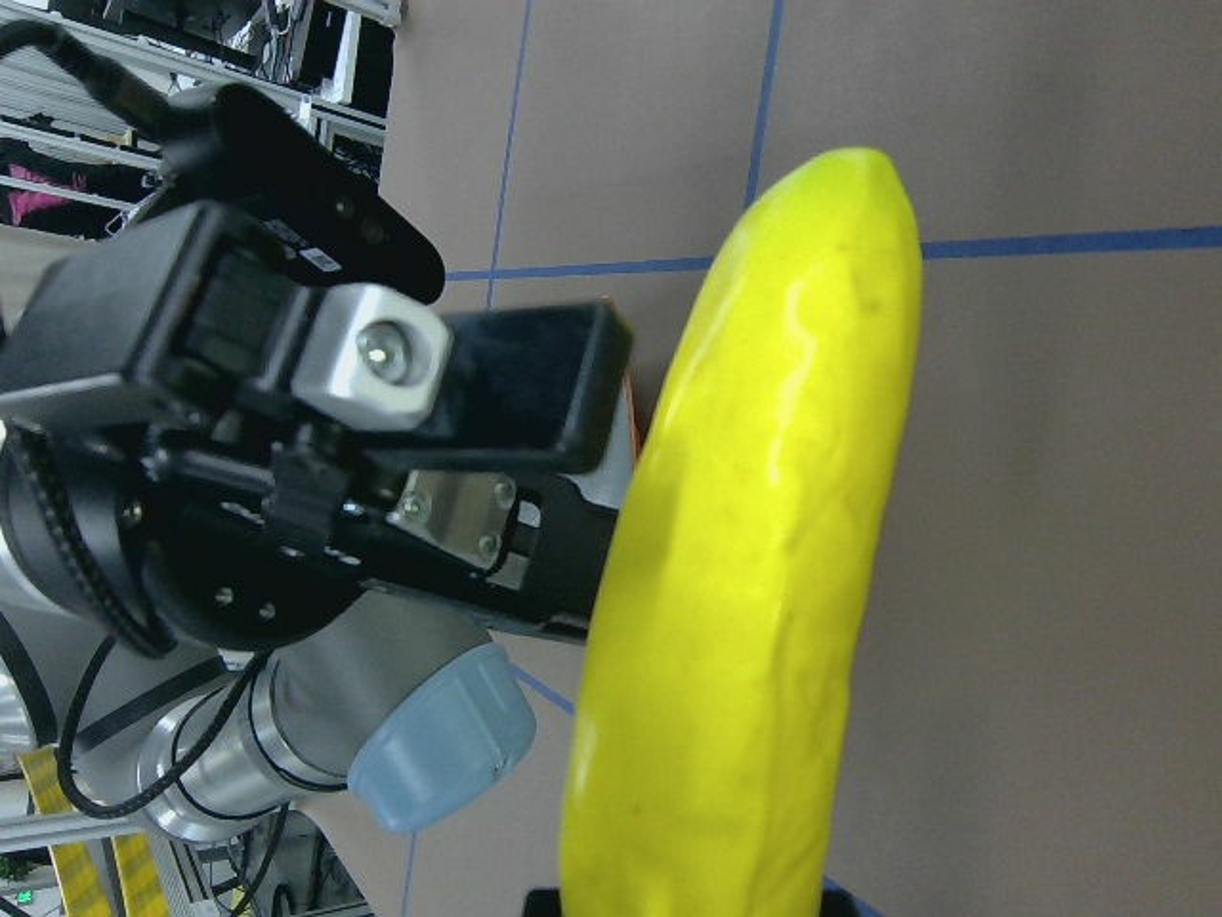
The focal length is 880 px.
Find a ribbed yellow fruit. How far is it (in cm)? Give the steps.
Position in the image: (736, 581)
Edge pixels: (621, 515), (871, 560)
Apparent span = √((871 − 621)² + (560 − 515)²) = 254 px
Real span ≈ 3.9 cm
Distance = focal length × real span ÷ apparent span = 880 × 3.9 ÷ 254 = 13.5 cm
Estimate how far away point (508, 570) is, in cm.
20.7
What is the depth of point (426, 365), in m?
0.120
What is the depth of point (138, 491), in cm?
18.8
